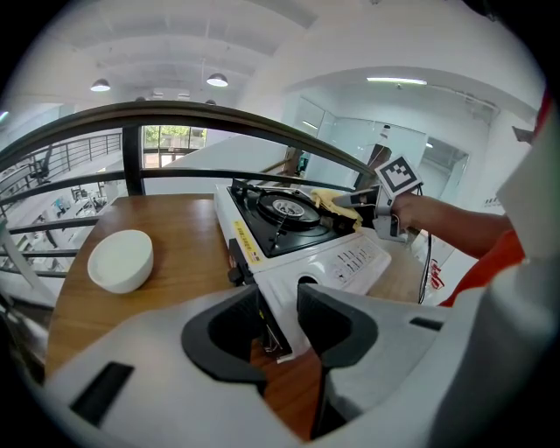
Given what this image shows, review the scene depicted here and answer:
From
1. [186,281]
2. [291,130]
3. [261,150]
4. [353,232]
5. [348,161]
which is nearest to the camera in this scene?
[186,281]

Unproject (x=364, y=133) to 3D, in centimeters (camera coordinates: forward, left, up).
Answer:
(271.9, -226.4, 232.2)

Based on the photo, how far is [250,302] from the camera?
0.304ft

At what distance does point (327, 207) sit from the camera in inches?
11.73

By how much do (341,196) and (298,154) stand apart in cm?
251.1

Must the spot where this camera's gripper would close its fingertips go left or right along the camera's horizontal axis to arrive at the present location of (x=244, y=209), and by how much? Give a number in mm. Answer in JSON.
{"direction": "left", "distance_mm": 64}

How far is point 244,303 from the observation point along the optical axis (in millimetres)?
86

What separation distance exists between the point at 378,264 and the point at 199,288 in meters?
0.28

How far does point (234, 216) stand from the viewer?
0.19m

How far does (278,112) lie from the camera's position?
2.65m

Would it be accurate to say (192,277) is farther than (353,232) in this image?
No

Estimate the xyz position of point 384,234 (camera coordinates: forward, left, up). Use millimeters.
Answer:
(216, -207, -25)

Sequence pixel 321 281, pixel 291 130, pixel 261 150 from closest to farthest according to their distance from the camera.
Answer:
pixel 321 281, pixel 291 130, pixel 261 150

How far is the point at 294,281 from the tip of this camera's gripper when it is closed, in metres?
0.02

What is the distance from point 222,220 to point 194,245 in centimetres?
7.4

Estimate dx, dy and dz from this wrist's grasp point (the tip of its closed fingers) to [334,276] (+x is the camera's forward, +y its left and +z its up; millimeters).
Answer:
(31, -58, -10)

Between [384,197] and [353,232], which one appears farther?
[353,232]

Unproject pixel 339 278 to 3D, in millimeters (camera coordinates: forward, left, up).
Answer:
(139, -72, -66)

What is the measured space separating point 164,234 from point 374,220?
0.42m

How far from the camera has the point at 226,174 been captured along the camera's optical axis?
499 millimetres

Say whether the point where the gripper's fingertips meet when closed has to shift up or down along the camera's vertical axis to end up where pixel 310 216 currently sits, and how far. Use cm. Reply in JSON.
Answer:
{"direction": "up", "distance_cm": 6.4}

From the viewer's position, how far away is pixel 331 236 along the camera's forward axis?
21.4 centimetres

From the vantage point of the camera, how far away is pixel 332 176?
3.43 meters

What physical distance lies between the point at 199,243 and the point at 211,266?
0.197ft

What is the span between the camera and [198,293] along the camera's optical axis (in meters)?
0.15

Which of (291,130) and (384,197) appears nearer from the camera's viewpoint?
(384,197)

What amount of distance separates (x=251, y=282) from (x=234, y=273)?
0.073 ft
